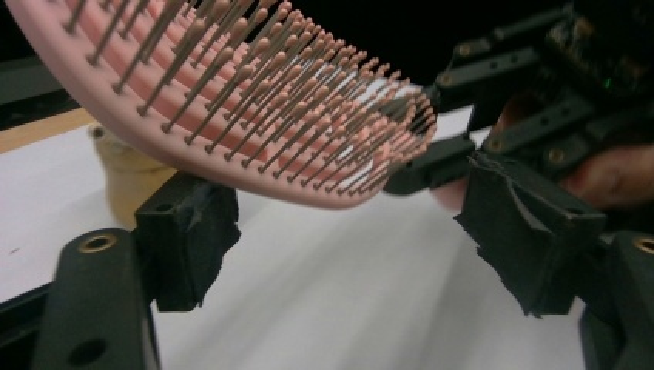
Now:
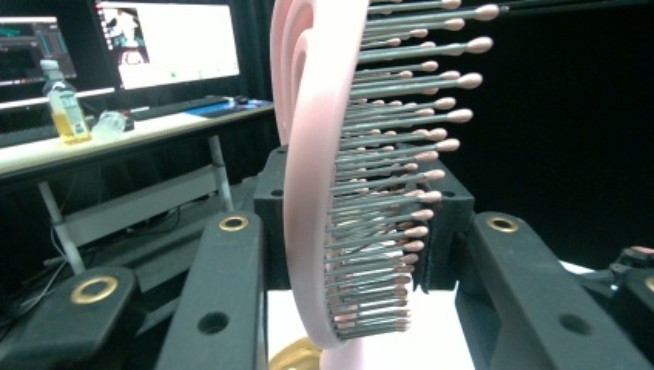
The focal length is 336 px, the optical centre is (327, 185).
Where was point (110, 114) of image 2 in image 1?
out of view
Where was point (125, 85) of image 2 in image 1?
out of view
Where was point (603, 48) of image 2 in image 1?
out of view
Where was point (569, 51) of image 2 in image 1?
out of view
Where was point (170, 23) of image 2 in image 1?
out of view
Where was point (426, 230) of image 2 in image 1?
moved
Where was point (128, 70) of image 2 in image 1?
out of view
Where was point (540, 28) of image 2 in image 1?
out of view
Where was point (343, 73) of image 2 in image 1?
moved
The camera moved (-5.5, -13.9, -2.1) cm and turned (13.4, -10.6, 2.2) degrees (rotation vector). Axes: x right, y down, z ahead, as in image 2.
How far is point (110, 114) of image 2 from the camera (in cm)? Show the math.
Same point in image 1: out of view, so can't triangulate
Depth ≈ 110.9 cm
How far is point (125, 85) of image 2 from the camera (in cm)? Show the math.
Same point in image 1: out of view, so can't triangulate
Depth ≈ 143.3 cm
